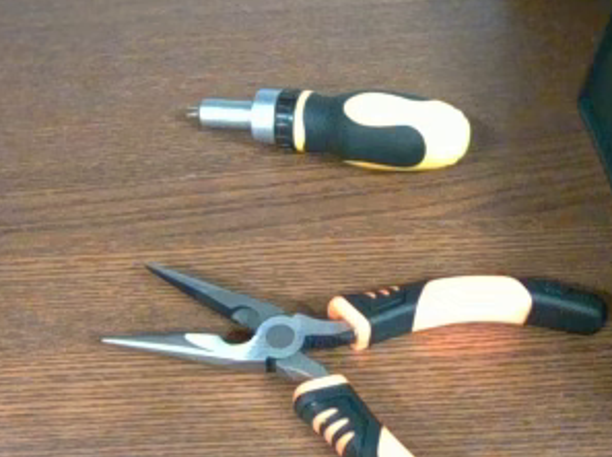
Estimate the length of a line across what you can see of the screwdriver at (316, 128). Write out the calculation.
Real span ≈ 10.9 cm
Opposite edges: (204, 126), (468, 132)
Span in pixels = √((468 - 204)² + (132 - 126)²) = 264 px
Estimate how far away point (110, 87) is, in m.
0.310
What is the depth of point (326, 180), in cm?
27.4
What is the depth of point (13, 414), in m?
0.220
